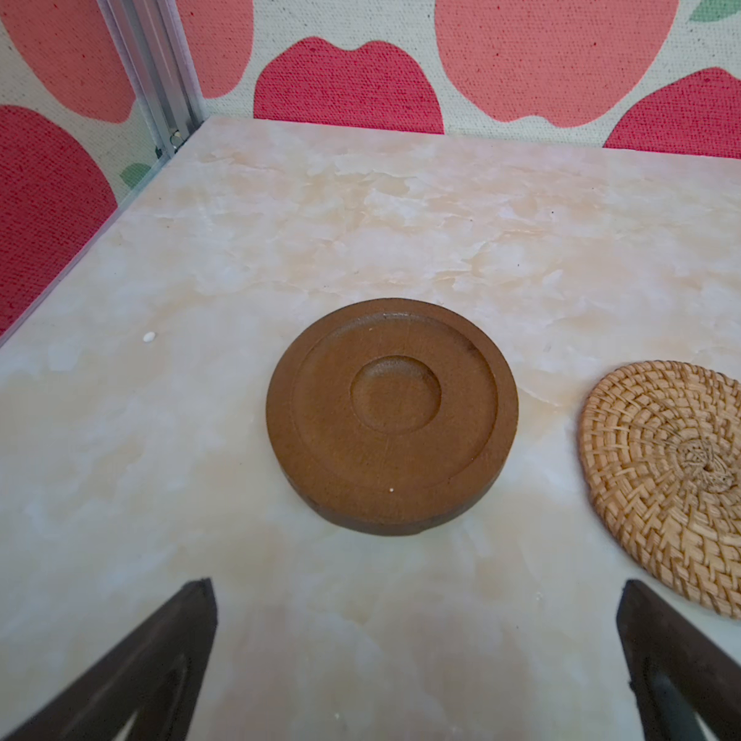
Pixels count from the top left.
Operator: would the brown disc coaster @ (x=393, y=414) be more than 0.3 metres across
Reply YES or NO.
Robot: NO
Operator: Give me the range from the camera to the brown disc coaster @ (x=393, y=414). Measure in m.
Robot: 0.181 metres from the camera.
